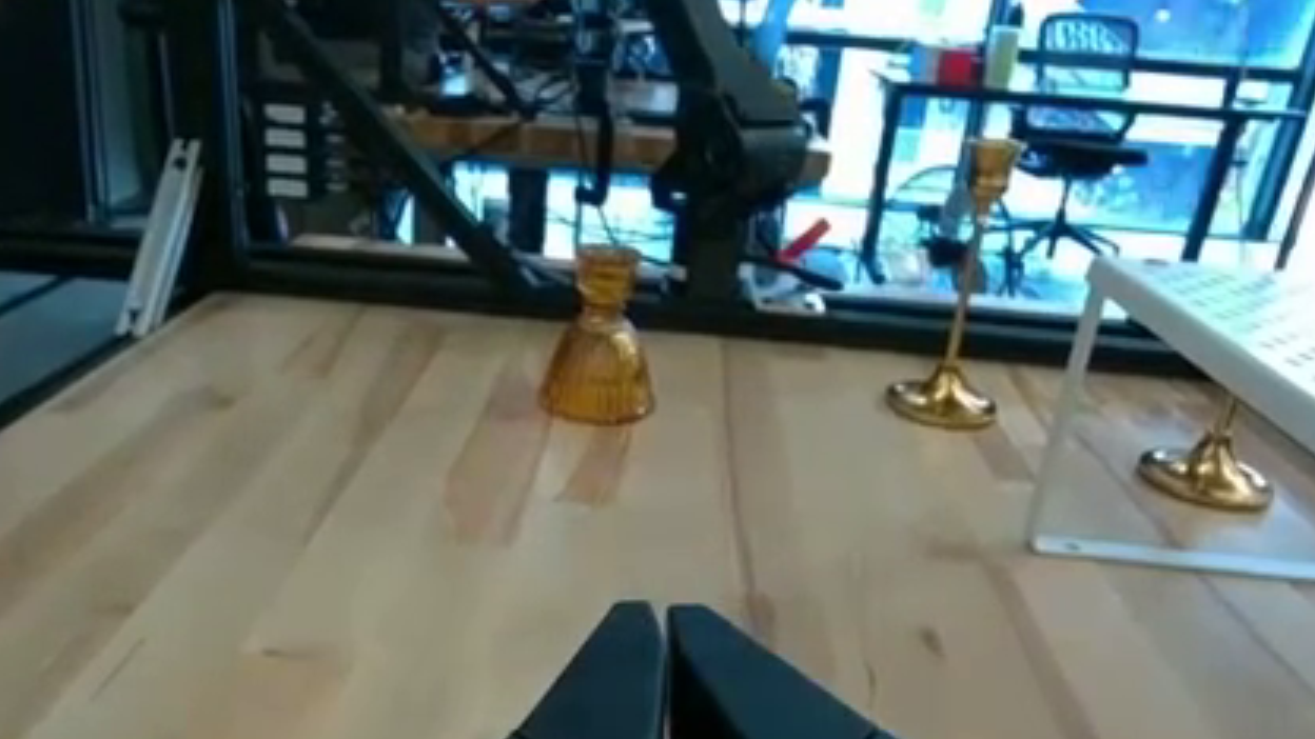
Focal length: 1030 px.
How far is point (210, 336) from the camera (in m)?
0.676
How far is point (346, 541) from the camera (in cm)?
44.6
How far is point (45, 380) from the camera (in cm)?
58.4
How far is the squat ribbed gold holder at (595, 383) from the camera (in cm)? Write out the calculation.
Actual size ≈ 9.9 cm
Edges: (597, 247), (597, 424)
Apparent size = 424 - 247 = 177 px
Depth = focal length * actual size / apparent size = 1030 * 9.9 / 177 = 57.6 cm
